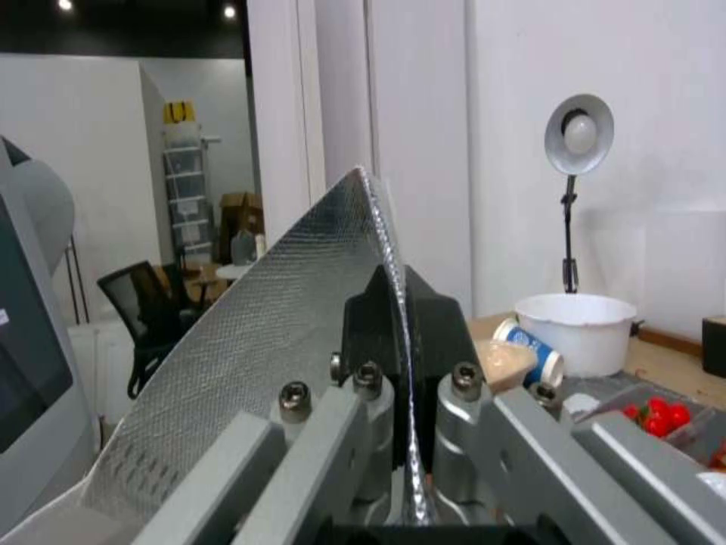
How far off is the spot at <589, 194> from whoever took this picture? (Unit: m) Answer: 1.046 m from the camera.
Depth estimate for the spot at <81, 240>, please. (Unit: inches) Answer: About 123.1 in from the camera.
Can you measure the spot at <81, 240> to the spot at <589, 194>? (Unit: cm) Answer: Approximately 371.1 cm.
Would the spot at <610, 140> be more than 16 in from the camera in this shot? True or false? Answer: true
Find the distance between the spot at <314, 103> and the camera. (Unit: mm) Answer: Depth: 1219 mm.
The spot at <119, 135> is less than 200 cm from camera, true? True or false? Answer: false
